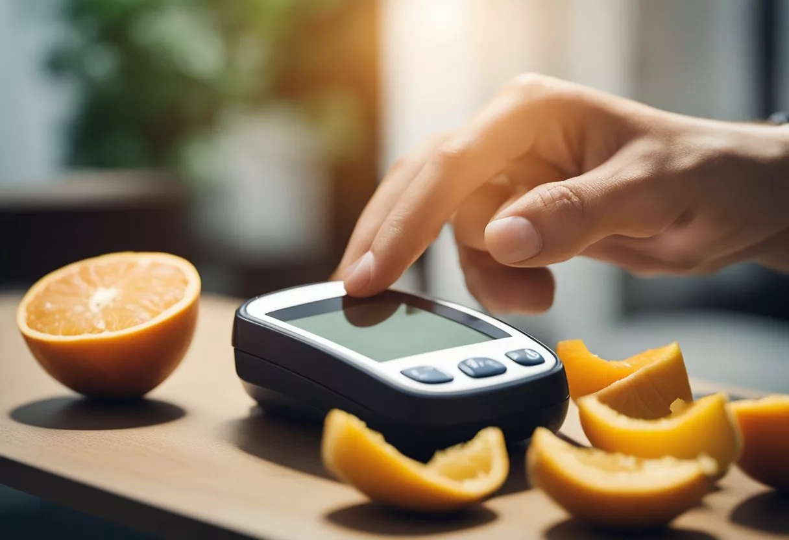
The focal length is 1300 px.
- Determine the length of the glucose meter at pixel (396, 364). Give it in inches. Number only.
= 3.5
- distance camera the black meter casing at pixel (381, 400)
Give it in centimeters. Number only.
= 31.7
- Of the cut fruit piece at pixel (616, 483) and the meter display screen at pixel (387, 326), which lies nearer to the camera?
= cut fruit piece
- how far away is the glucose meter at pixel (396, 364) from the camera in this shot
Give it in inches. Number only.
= 12.8
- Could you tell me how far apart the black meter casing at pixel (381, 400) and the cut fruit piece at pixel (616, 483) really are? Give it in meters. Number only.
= 0.066
